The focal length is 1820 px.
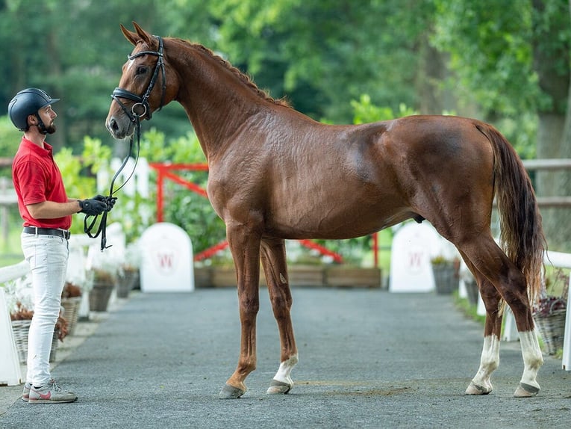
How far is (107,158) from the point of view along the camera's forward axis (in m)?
29.9

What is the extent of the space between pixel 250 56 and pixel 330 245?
2986 cm

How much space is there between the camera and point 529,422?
34.2 ft

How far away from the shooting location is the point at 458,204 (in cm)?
1167

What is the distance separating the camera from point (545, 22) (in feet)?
112

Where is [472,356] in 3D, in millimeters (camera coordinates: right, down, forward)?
(1608, 1225, 15680)

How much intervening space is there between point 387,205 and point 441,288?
573 inches

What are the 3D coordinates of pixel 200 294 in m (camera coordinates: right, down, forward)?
(-1.25, 1.18, 26.83)

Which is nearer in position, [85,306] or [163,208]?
[85,306]

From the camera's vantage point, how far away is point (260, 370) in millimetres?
14625

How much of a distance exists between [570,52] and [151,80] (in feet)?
74.5

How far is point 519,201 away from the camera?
12.0 meters

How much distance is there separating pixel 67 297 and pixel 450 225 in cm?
709

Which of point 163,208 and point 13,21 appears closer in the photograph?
point 163,208

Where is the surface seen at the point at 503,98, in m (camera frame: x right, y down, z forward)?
(4.86, -2.59, 40.53)

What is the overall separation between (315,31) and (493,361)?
50178 mm

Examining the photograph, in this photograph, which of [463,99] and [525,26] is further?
[463,99]

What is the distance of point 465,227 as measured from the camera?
11664 mm

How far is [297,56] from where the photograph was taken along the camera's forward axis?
6000 centimetres

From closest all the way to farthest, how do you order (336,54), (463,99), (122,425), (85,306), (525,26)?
(122,425), (85,306), (525,26), (463,99), (336,54)

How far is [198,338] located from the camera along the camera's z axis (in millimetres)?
18281

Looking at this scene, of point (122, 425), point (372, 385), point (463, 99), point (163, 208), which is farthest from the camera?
point (463, 99)

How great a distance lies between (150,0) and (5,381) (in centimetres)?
6547
